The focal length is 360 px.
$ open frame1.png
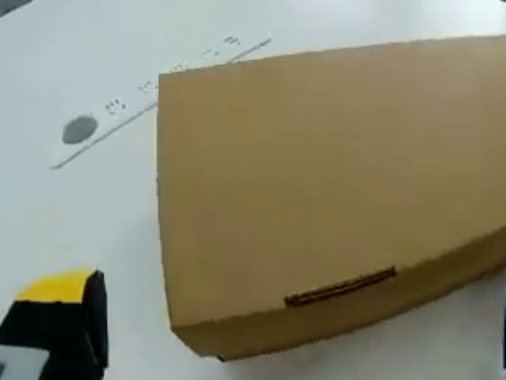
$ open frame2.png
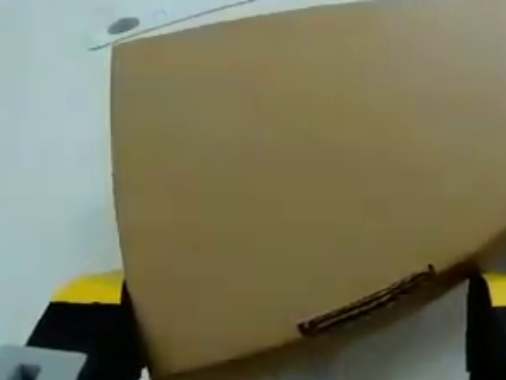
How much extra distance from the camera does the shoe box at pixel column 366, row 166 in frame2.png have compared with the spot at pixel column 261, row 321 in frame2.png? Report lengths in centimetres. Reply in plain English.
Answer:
The shoe box at pixel column 366, row 166 in frame2.png is farther from the camera than the spot at pixel column 261, row 321 in frame2.png by 2.5 cm.
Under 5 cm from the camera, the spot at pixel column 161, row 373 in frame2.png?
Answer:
No.
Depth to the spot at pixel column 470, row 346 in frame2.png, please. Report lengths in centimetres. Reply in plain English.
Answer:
From the lens, the spot at pixel column 470, row 346 in frame2.png is about 8.5 cm away.
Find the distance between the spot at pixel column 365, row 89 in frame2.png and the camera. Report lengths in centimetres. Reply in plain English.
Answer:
Measured from the camera, the spot at pixel column 365, row 89 in frame2.png is 13.4 cm away.
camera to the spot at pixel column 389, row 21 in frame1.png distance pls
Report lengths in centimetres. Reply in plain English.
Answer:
The distance from the camera to the spot at pixel column 389, row 21 in frame1.png comes out to 44.2 cm.
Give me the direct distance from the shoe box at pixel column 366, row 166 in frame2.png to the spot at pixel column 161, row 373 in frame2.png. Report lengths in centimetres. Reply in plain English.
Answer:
Measured point to point, the shoe box at pixel column 366, row 166 in frame2.png and the spot at pixel column 161, row 373 in frame2.png are 8.8 cm apart.
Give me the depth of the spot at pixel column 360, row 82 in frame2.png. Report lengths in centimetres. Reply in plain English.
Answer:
The range from the camera to the spot at pixel column 360, row 82 in frame2.png is 13.7 cm.
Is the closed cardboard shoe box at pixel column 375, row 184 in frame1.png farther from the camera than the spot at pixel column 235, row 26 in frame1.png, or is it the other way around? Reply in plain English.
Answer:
For the closed cardboard shoe box at pixel column 375, row 184 in frame1.png versus the spot at pixel column 235, row 26 in frame1.png, the deeper object is the spot at pixel column 235, row 26 in frame1.png.
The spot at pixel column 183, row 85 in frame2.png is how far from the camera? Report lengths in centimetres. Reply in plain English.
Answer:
Looking through the camera, the spot at pixel column 183, row 85 in frame2.png is about 14.3 cm away.
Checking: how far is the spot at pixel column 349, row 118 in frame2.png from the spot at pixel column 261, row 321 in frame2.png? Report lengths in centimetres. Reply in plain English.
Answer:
Between the spot at pixel column 349, row 118 in frame2.png and the spot at pixel column 261, row 321 in frame2.png, the distance is 7.8 cm.
